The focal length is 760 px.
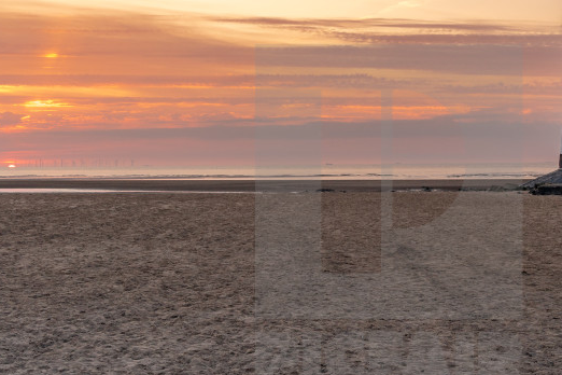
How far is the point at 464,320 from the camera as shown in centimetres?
1002

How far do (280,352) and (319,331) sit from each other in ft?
3.75

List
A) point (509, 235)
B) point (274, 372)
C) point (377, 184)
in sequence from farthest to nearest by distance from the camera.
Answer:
point (377, 184) → point (509, 235) → point (274, 372)

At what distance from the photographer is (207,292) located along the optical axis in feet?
40.3

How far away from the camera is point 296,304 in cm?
1127

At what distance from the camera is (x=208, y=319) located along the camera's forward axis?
34.2 feet

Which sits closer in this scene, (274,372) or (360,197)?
(274,372)

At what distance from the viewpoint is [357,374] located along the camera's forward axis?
25.7ft

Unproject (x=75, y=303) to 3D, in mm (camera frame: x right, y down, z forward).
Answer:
(-2917, 1670, 11688)

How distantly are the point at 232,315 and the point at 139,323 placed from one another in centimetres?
122

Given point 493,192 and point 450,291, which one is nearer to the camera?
point 450,291

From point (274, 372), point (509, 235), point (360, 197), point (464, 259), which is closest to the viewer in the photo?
point (274, 372)

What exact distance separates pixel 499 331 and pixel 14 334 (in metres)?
5.90

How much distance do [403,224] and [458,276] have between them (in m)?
9.06

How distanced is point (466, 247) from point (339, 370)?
9935 millimetres

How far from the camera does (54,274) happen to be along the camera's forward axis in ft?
46.6

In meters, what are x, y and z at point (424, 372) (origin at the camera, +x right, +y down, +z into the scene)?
(1.49, 1.90, 7.80)

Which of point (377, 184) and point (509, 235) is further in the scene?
point (377, 184)

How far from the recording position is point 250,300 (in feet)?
38.2

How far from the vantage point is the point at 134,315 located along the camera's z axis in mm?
10765

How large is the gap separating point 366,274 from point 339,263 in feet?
4.36

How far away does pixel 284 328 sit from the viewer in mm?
9901

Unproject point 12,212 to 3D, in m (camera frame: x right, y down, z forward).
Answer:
(-8.27, 0.77, 25.39)
